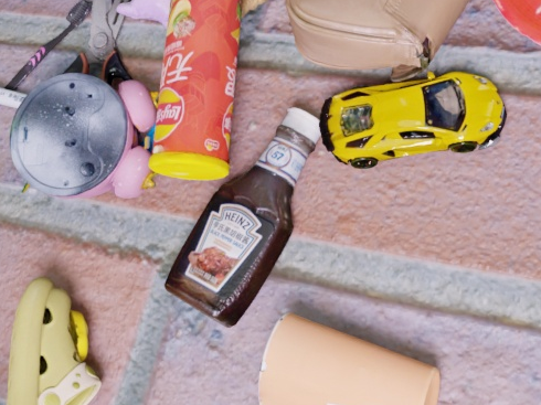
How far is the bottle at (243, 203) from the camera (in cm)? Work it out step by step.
Endpoints: (312, 115), (196, 309)
Real size ≈ 19.8 cm
Size in pixels = sqrt((312 - 196)^2 + (309 - 115)^2) = 226 px
Focal length ≈ 1010 px
Distance = focal length * real size / size in pixels = 1010 * 19.8 / 226 = 88.5 cm
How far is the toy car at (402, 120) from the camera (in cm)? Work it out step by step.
Endpoints: (321, 135), (505, 106)
Real size ≈ 15.9 cm
Size in pixels = sqrt((505 - 321)^2 + (135 - 106)^2) = 186 px
Distance = focal length * real size / size in pixels = 1010 * 15.9 / 186 = 86.3 cm
